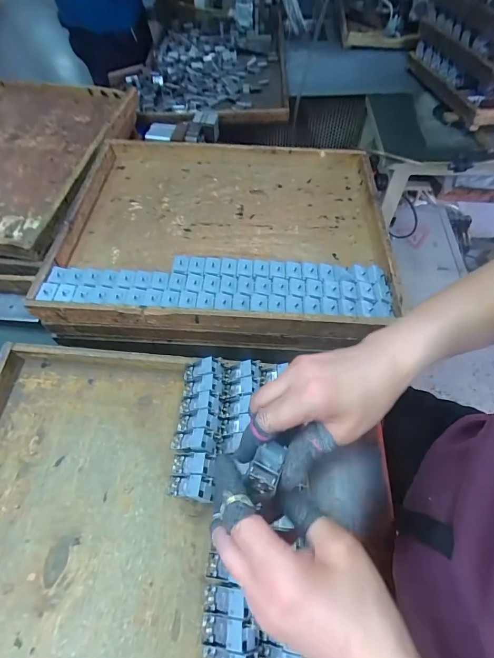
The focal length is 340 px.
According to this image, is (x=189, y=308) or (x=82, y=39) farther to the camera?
(x=82, y=39)

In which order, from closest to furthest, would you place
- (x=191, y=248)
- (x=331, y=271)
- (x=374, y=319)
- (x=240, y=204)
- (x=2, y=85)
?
(x=374, y=319) < (x=331, y=271) < (x=191, y=248) < (x=240, y=204) < (x=2, y=85)

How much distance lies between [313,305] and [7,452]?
0.411m

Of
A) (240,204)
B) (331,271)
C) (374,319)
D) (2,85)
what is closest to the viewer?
(374,319)

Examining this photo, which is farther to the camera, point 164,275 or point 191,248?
point 191,248

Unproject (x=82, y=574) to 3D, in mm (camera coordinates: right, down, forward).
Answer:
(-170, 253, 355)

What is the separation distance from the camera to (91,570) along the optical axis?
1.175 feet

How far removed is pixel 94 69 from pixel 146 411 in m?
1.419

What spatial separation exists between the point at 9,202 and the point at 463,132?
36.93 inches

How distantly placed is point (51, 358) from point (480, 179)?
1032 millimetres

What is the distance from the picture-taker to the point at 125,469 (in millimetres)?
413

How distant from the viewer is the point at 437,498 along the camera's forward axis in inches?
13.53

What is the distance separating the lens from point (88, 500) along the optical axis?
39.1 centimetres

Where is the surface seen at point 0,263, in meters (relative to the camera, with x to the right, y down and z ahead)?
(-0.404, -0.106, 0.565)

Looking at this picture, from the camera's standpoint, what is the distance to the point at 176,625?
0.344m

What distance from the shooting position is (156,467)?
1.374 ft

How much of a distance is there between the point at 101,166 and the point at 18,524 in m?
0.558

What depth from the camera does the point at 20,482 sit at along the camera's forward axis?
1.274 feet

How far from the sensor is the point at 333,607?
20.0cm

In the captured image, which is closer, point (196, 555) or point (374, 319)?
point (196, 555)

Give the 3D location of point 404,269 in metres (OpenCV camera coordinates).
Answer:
(0.530, -0.202, 1.163)

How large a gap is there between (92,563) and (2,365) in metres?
0.256

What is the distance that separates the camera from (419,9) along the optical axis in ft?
3.106
